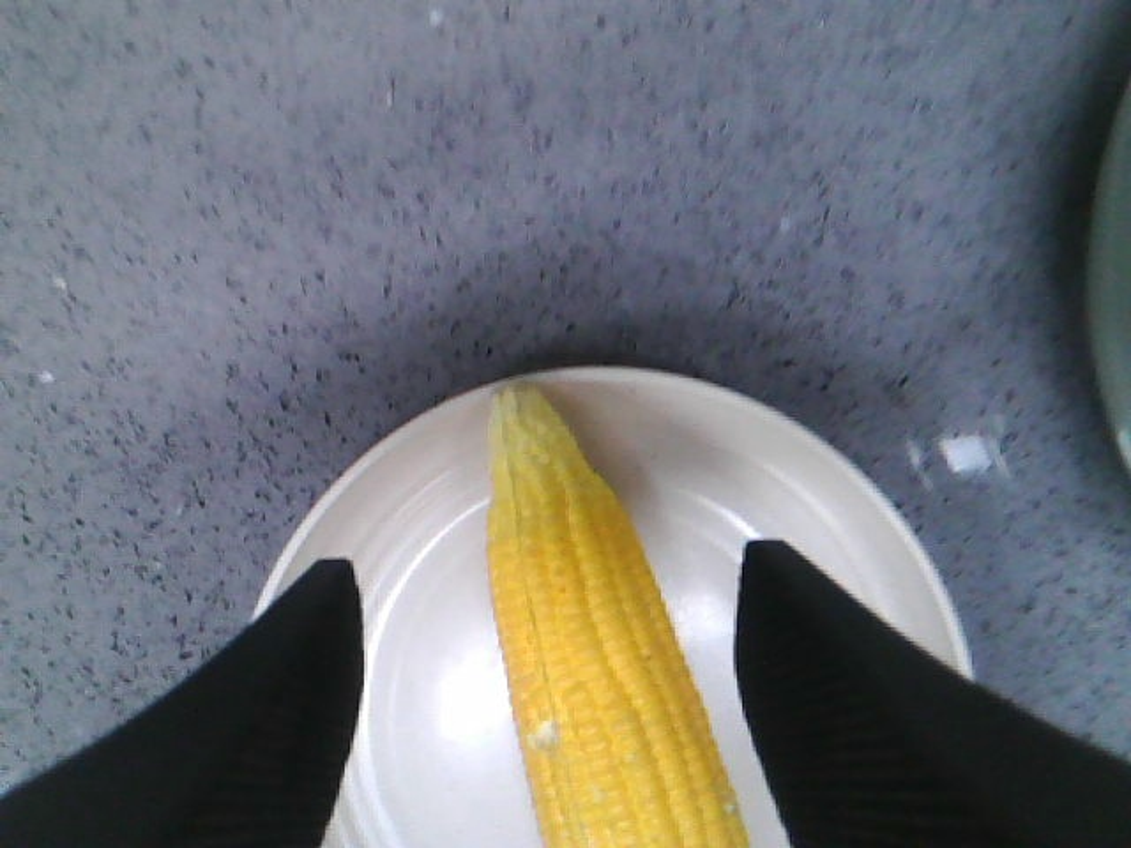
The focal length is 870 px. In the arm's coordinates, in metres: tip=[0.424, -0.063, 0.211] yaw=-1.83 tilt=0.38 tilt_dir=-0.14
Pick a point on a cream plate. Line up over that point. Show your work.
Cream plate: at (713, 472)
Spot straight below the gripper: (554, 514)
Gap right in the picture ≈ 0.044 m
Gap up in the picture ≈ 0.006 m
Picture right, in the arm's axes = (cos(yaw), sin(yaw)) = (cos(-1.83), sin(-1.83)) = (-0.256, -0.967)
Picture up, in the arm's axes = (-sin(yaw), cos(yaw)) = (0.967, -0.256)
Move = gap right × picture right + gap up × picture up = 0.044 × (-0.256, -0.967) + 0.006 × (0.967, -0.256) = (-0.005, -0.044) m
Target = tip + move = (0.424, -0.063) + (-0.005, -0.044) = (0.419, -0.107) m
Distance to move = √((-0.005)² + (-0.044)²) = 0.044 m
Already lined up (within 0.02 m)? 0.044 ≥ 0.02, so no
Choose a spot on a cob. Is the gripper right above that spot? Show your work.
Cob: at (622, 760)
Spot straight below the gripper: (554, 514)
Gap right in the picture ≈ 0.016 m
Gap up in the picture ≈ -0.048 m
Picture right, in the arm's axes = (cos(yaw), sin(yaw)) = (cos(-1.83), sin(-1.83)) = (-0.256, -0.967)
Picture up, in the arm's axes = (-sin(yaw), cos(yaw)) = (0.967, -0.256)
Move = gap right × picture right + gap up × picture up = 0.016 × (-0.256, -0.967) + (-0.048) × (0.967, -0.256) = (-0.051, -0.003) m
Target = tip + move = (0.424, -0.063) + (-0.051, -0.003) = (0.373, -0.066) m
Distance to move = √((-0.051)² + (-0.003)²) = 0.051 m
Lined up (within 0.02 m)? 0.051 ≥ 0.02, so no
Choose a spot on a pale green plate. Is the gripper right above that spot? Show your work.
Pale green plate: at (1108, 255)
Spot straight below the gripper: (554, 514)
Gap right in the picture ≈ 0.138 m
Gap up in the picture ≈ 0.066 m
Picture right, in the arm's axes = (cos(yaw), sin(yaw)) = (cos(-1.83), sin(-1.83)) = (-0.256, -0.967)
Picture up, in the arm's axes = (-sin(yaw), cos(yaw)) = (0.967, -0.256)
Move = gap right × picture right + gap up × picture up = 0.138 × (-0.256, -0.967) + 0.066 × (0.967, -0.256) = (0.028, -0.150) m
Target = tip + move = (0.424, -0.063) + (0.028, -0.150) = (0.452, -0.213) m
Distance to move = √(0.028² + (-0.150)²) = 0.153 m
Lined up (within 0.02 m)? 0.153 ≥ 0.02, so no
